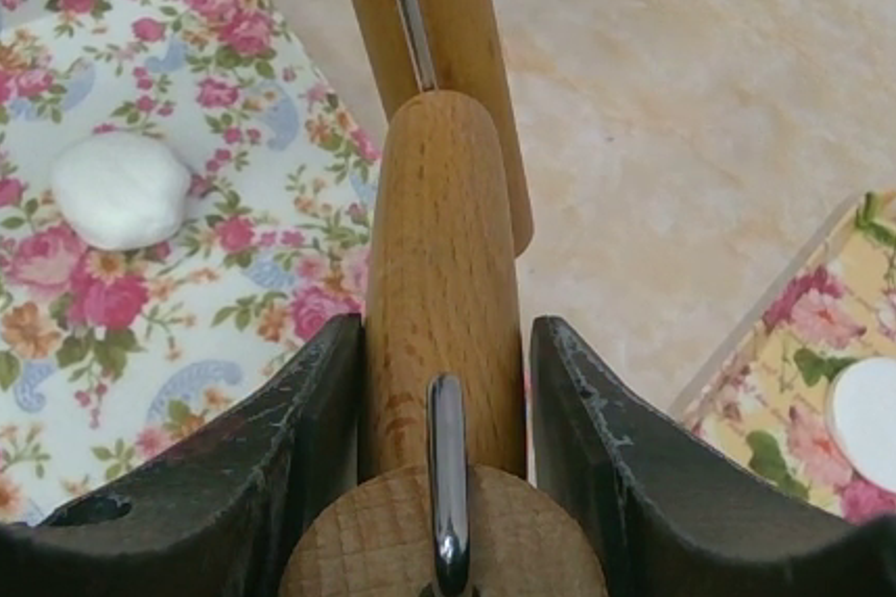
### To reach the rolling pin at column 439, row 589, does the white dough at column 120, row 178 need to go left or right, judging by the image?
right

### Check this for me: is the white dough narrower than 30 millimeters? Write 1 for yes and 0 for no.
0

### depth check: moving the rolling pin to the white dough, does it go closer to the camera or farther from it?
farther

